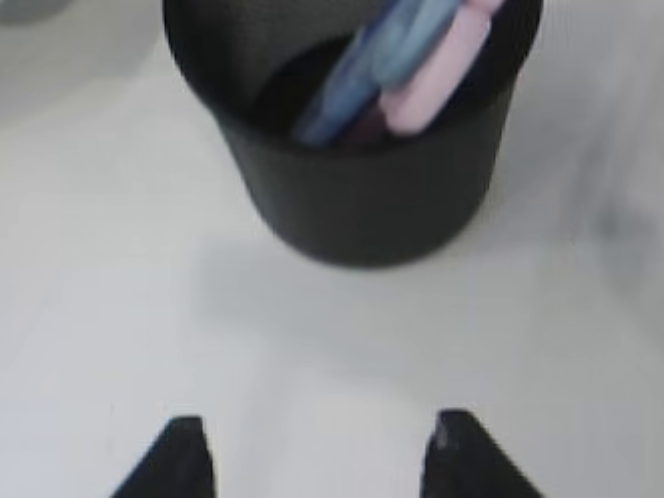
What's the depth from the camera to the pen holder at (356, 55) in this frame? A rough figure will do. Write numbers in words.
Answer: twenty-four centimetres
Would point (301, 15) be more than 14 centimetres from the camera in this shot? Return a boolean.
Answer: true
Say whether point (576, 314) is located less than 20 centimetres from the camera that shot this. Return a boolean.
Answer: false
